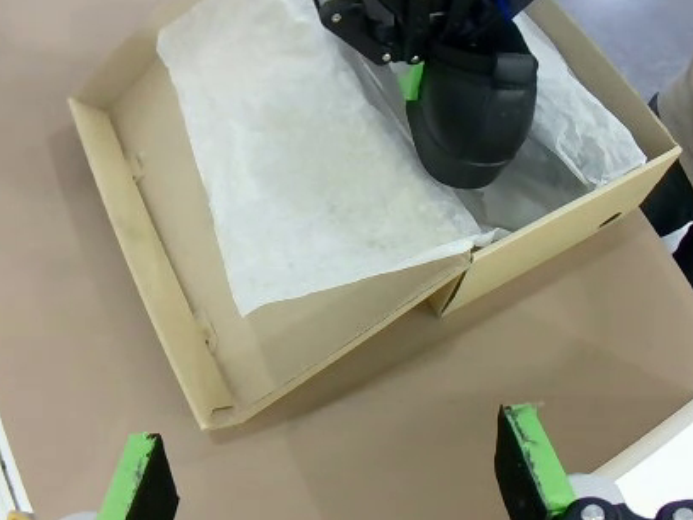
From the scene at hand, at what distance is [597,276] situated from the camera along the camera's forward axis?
59.1 cm

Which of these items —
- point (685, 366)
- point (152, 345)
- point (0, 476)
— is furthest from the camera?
point (0, 476)

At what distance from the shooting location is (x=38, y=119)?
79.2cm

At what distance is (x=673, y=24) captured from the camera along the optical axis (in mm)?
1656

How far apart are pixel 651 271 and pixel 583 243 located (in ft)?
0.256

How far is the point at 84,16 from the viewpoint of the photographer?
870mm

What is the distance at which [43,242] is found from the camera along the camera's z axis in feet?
2.314

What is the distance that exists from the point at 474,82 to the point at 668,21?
1.771 metres

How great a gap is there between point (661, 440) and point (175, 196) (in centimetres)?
54.3

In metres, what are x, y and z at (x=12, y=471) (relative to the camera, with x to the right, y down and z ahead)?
(-0.544, 0.343, 0.870)

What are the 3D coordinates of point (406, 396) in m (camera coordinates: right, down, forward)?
(0.057, 0.128, 0.571)

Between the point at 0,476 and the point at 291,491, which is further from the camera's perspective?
the point at 0,476

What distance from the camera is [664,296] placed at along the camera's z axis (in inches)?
22.55

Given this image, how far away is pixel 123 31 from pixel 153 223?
357mm

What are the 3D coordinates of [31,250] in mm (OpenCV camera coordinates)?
(-390, -13, 702)

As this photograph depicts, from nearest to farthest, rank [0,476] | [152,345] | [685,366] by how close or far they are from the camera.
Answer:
[685,366]
[152,345]
[0,476]

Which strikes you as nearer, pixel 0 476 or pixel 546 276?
pixel 546 276

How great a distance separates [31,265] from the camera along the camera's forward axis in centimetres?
69.3

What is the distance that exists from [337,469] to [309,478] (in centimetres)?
2.7

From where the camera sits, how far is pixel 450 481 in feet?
1.756

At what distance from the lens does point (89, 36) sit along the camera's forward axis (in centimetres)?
84.6

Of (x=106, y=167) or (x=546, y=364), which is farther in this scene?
(x=106, y=167)

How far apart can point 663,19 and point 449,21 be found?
178.7 centimetres
